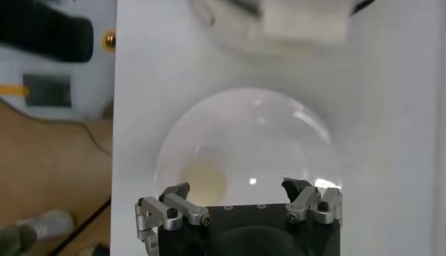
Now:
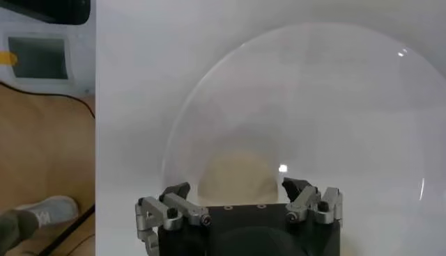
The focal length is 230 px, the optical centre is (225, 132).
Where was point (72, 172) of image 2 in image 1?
[69, 188]
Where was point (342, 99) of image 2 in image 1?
[263, 130]
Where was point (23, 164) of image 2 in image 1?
[24, 182]
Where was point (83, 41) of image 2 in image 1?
[86, 76]
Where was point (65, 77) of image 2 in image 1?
[69, 105]
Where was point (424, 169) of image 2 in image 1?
[316, 171]
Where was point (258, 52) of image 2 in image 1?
[210, 104]
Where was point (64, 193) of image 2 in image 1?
[61, 207]
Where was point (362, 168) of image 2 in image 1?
[278, 172]
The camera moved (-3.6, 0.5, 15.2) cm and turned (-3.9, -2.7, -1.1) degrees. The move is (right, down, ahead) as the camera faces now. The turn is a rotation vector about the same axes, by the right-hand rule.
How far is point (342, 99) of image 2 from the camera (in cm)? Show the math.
Match in image 1: (263, 130)
Lens distortion: small
With the camera's turn undone = (263, 130) rotated by (3.9, 2.7, 1.1) degrees = (275, 115)
Shift in x = 275 - 342 = -67 px
Pixels from centre = 275 - 225 = 50 px
Depth = (focal length * move right - pixels from centre * move ahead) / shift = (230 * (-3.6) - 50 * 15.2) / (-67) = (-828 - 760) / (-67) = -1588 / (-67) = 23.7 cm
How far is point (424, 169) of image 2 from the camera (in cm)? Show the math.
Match in image 1: (316, 171)
Lens distortion: small
With the camera's turn undone = (316, 171) rotated by (3.9, 2.7, 1.1) degrees = (327, 158)
Shift in x = 327 - 424 = -97 px
Pixels from centre = 327 - 225 = 102 px
Depth = (focal length * move right - pixels from centre * move ahead) / shift = (230 * (-3.6) - 102 * 15.2) / (-97) = (-828 - 1550.4) / (-97) = -2378.4 / (-97) = 24.5 cm
